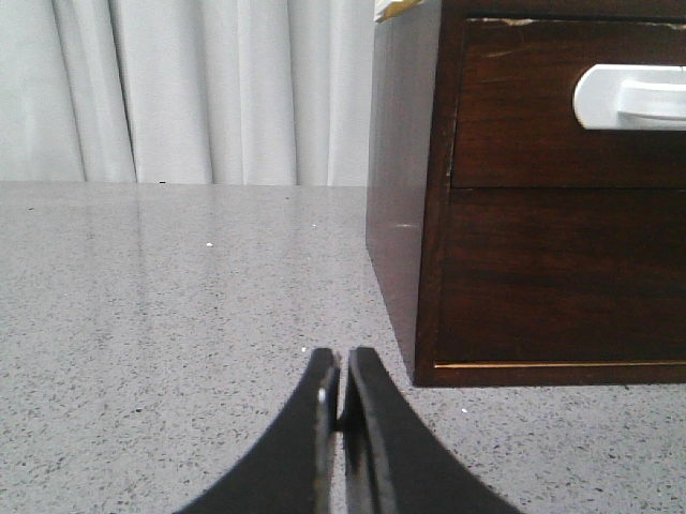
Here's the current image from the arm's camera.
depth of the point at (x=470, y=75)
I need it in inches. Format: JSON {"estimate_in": 9.9}
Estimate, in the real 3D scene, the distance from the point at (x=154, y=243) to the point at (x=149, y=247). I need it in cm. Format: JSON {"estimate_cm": 1.4}
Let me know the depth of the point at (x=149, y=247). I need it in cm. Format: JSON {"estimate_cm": 51.0}
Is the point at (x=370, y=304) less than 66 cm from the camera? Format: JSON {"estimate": true}
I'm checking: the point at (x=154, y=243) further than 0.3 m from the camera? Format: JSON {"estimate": true}
